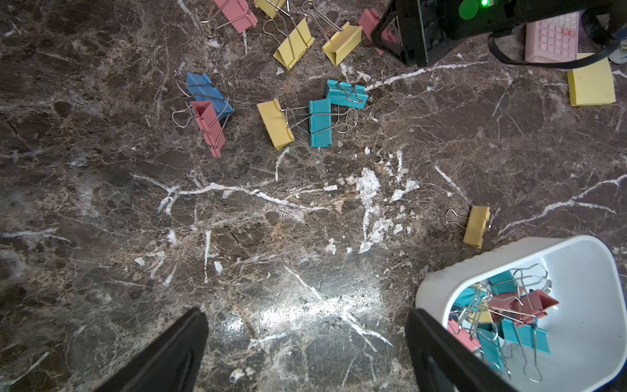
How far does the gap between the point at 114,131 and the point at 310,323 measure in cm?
30.4

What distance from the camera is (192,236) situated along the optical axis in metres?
0.251

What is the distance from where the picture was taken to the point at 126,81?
24.7cm

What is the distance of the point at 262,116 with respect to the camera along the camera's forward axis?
0.250 m

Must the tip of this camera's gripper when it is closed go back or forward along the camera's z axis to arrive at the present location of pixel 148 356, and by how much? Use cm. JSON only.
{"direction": "back", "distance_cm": 3.1}

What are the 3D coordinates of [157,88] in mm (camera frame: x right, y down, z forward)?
(-170, -115, 252)

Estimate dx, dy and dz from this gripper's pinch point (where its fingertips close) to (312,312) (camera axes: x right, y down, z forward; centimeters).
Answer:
(0.7, 8.3, 17.4)

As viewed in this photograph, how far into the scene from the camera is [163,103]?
252 mm

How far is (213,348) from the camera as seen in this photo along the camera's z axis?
0.249 m

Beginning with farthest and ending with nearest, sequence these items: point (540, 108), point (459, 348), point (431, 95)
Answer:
point (540, 108)
point (431, 95)
point (459, 348)

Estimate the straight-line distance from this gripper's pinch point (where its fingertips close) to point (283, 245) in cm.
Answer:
17.4

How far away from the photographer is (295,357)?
0.264 m

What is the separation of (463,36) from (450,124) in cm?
13.3

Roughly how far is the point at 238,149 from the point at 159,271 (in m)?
0.155

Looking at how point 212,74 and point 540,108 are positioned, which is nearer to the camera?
point 212,74

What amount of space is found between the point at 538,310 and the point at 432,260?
0.369 ft

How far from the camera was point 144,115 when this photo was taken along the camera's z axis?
0.815 feet

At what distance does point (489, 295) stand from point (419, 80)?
0.285 m

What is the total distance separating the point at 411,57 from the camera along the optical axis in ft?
0.774

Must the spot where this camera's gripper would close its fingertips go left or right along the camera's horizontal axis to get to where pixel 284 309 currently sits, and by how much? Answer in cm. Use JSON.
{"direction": "left", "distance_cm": 2.6}

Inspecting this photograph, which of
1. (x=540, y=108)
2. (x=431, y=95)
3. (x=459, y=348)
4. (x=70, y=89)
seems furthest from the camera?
(x=540, y=108)

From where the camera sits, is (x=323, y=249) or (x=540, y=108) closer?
(x=323, y=249)

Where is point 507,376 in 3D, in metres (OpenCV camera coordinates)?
(0.264, 0.222, 0.287)

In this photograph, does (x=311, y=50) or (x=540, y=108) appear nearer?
(x=311, y=50)

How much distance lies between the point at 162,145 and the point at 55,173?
10.8 cm

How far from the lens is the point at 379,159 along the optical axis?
0.956 ft

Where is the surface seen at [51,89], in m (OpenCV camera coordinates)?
(-0.273, -0.106, 0.235)
